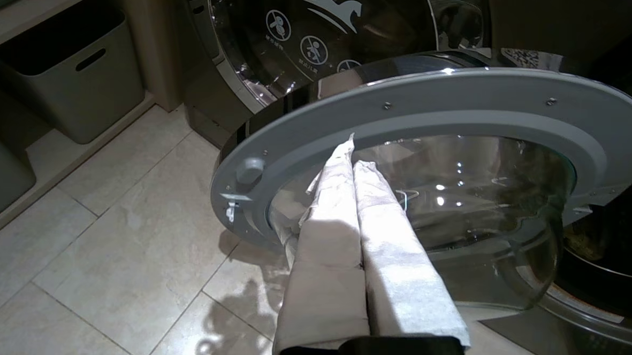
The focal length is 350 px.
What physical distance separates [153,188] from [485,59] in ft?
3.225

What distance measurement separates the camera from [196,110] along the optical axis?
3.325 ft

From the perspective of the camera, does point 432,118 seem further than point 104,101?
No

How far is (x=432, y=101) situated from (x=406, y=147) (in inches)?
2.01

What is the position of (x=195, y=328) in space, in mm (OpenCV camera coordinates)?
(-308, 385, 884)

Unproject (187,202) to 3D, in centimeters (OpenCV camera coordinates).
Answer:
(-37.5, 7.2, 102.3)

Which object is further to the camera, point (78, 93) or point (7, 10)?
point (78, 93)

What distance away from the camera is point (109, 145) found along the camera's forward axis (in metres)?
1.045

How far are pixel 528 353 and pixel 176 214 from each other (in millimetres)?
1142

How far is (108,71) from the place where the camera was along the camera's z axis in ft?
2.864

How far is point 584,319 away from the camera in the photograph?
79.2 cm

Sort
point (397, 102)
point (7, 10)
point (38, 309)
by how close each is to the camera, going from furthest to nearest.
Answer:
point (38, 309)
point (7, 10)
point (397, 102)

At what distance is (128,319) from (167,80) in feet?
2.140

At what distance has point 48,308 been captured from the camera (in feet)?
2.732

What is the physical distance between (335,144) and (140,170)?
0.912 m

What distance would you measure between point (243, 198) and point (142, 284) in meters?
0.691

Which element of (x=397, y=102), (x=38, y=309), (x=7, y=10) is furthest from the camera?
(x=38, y=309)

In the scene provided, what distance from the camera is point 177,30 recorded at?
83.2 centimetres

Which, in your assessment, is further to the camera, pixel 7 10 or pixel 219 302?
pixel 219 302

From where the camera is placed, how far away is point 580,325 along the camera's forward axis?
794 mm

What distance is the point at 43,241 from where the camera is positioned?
0.893 metres

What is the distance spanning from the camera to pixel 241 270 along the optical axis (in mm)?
971

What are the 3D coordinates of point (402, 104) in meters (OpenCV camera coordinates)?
(0.062, -0.053, 0.254)
